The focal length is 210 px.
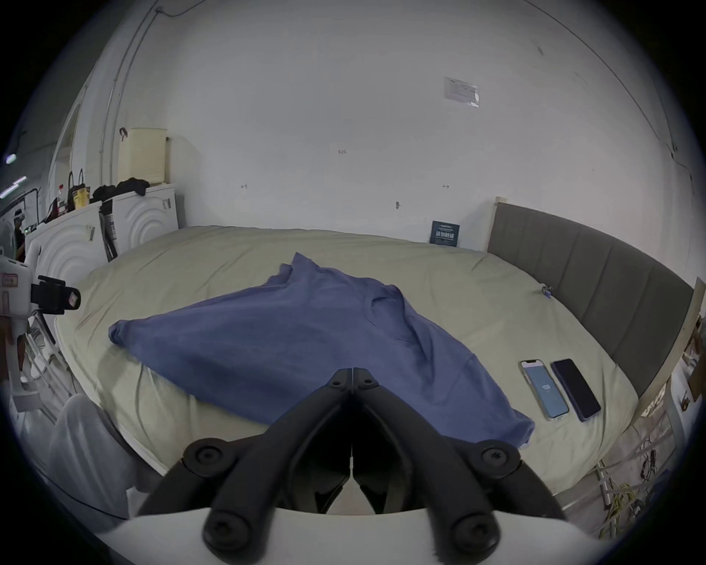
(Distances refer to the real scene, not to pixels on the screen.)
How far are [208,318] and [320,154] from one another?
107.4 cm

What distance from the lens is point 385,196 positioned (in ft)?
3.67

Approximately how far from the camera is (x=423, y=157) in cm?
99.7

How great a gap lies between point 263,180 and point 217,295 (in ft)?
3.23

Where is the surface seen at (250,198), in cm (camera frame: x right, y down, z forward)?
(-67.4, -55.4, 119.1)

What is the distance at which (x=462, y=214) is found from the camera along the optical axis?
43.48 inches

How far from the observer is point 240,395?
0.759 ft

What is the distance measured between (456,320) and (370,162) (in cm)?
98.3

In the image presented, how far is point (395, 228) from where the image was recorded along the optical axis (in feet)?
3.92

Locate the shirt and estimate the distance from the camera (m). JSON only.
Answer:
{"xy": [306, 343], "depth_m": 0.334}

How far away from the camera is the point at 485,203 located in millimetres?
1052

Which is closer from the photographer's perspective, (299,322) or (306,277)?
(299,322)

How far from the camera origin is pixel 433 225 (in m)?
1.15

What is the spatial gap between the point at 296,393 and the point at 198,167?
5.544 feet

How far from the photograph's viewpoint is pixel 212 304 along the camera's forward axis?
1.305 ft

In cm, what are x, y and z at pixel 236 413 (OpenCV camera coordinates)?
(-15.4, 17.2, 21.2)

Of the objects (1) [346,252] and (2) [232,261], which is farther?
(1) [346,252]

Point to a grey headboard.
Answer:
(591,267)

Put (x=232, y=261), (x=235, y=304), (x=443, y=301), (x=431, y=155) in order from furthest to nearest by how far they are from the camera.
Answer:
(x=431, y=155) > (x=232, y=261) > (x=443, y=301) > (x=235, y=304)
